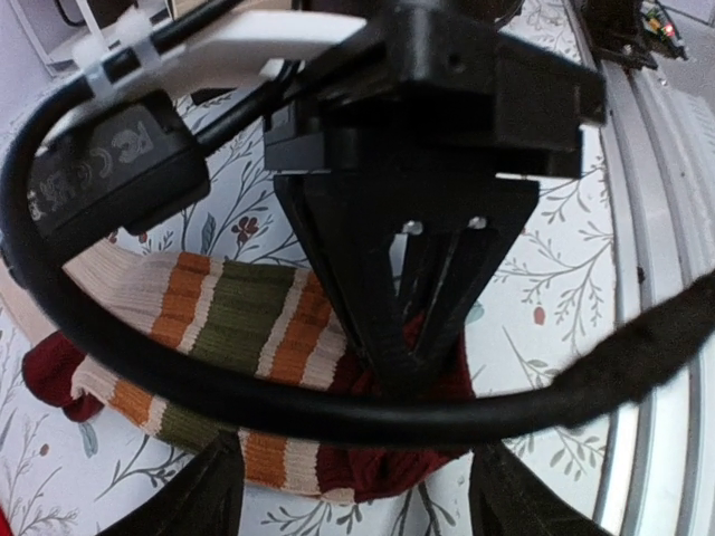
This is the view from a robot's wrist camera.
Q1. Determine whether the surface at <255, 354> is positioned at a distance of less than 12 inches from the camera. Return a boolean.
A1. True

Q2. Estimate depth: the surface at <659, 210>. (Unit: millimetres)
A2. Close to 168 millimetres.

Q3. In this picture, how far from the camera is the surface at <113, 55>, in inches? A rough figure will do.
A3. I'd say 2 inches.

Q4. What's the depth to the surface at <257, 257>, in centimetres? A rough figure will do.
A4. It's about 18 centimetres away.

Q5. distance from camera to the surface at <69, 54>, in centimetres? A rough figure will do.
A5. Looks like 39 centimetres.

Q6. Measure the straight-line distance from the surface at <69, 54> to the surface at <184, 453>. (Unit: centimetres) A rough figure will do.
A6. Around 58 centimetres, point to point.

